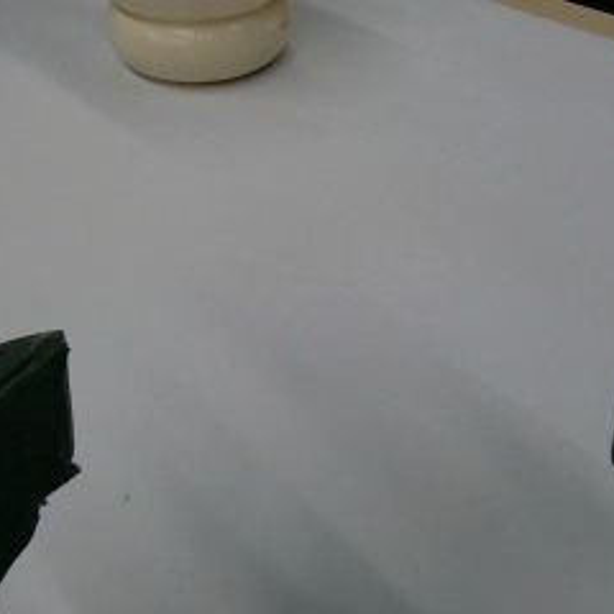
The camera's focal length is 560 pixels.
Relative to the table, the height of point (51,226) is 0mm.
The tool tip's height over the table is 61mm.
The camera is 151mm above the table.
